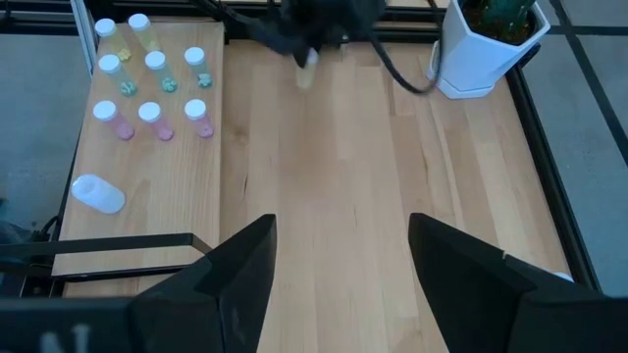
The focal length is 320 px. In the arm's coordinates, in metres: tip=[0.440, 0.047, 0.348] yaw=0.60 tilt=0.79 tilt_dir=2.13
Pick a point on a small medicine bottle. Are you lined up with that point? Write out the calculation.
Small medicine bottle: at (149, 112)
Going straight down, the gripper lands at: (308, 297)
Error right in the image ≈ -0.207 m
Error up in the image ≈ 0.209 m
Image right, in the arm's axes = (cos(yaw), sin(yaw)) = (cos(0.60), sin(0.60)) = (0.825, 0.565)
Image up, in the arm's axes = (-sin(yaw), cos(yaw)) = (-0.565, 0.825)
Move = error right × image right + error up × image up = -0.207 × (0.825, 0.565) + 0.209 × (-0.565, 0.825) = (-0.289, 0.055) m
New position = tip + move = (0.440, 0.047) + (-0.289, 0.055) = (0.151, 0.102) m
Length of the move = √((-0.289)² + 0.055²) = 0.294 m
Lined up (within 0.02 m)? 0.294 ≥ 0.02, so no
